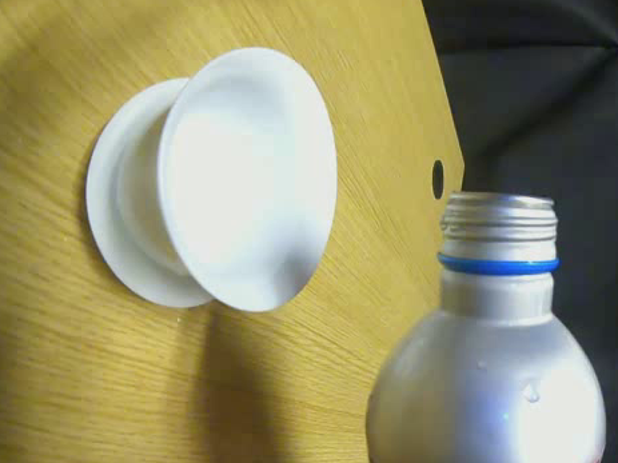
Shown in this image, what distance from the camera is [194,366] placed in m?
0.20

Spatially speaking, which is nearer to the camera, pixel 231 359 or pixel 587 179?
pixel 231 359

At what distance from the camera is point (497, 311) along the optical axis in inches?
3.23

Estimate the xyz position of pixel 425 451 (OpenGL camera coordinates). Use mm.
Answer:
(22, -51, -75)

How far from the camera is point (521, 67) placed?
0.64m

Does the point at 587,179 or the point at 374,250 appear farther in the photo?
the point at 587,179

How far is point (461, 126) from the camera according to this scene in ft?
2.20

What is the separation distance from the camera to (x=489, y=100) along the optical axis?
653 mm

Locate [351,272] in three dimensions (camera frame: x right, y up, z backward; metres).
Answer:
(0.036, -0.039, -0.356)

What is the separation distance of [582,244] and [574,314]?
0.366ft

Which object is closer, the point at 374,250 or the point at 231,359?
the point at 231,359

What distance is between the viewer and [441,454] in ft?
0.24

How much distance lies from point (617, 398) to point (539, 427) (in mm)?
422

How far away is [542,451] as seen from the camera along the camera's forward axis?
6.6 centimetres

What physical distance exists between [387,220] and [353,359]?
165 mm

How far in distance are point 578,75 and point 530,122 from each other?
5.79 inches

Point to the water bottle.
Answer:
[486,438]

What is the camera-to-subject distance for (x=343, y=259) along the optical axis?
0.35 metres
